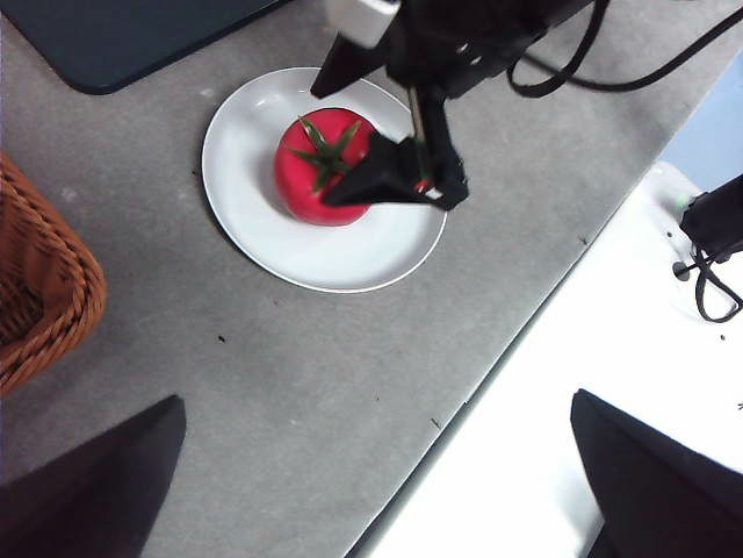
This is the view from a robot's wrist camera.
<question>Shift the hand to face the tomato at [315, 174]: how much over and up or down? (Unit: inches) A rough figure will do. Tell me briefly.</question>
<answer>Just 2 inches to the left and 1 inch up.</answer>
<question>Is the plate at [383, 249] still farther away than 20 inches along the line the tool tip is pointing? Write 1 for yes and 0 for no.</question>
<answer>0</answer>
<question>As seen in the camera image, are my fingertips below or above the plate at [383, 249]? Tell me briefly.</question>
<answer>The fingertips appear below the plate at [383, 249] in the camera image.</answer>
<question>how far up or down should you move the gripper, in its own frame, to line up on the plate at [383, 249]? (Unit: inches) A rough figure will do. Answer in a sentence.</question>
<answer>For the arm to point straight at the plate at [383, 249], its up/down shift in the gripper's frame is 2 inches down.</answer>
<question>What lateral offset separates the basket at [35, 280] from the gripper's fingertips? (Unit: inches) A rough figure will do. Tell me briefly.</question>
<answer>8 inches to the left or so.</answer>
